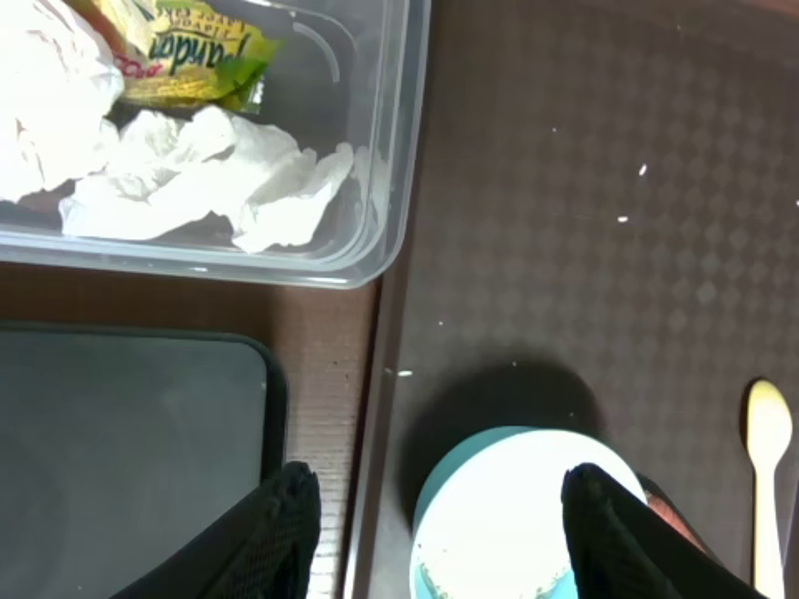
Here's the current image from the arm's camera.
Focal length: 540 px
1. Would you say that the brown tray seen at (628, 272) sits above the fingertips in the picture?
Yep.
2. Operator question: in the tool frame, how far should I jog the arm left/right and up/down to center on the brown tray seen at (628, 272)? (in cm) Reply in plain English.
The sideways and vertical offset from the gripper's axis to the brown tray seen at (628, 272) is 10.7 centimetres to the right and 4.7 centimetres down.
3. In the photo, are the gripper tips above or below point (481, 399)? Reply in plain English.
The gripper tips appear below point (481, 399) in the photo.
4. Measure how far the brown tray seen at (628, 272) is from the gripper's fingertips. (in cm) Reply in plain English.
The gap from the gripper tips to the brown tray seen at (628, 272) is around 24.0 centimetres.
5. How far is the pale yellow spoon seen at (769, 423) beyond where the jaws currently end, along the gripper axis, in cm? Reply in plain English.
Moving straight along its axis, the tool tip reaches the level of the pale yellow spoon seen at (769, 423) after 19.3 centimetres.
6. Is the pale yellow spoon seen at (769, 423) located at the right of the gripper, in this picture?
Yep
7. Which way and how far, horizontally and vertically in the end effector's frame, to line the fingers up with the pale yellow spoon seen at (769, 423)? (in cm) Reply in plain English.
To line the gripper up with the pale yellow spoon seen at (769, 423) in its own frame, it should move 20.4 centimetres to the right and 14.1 centimetres down.
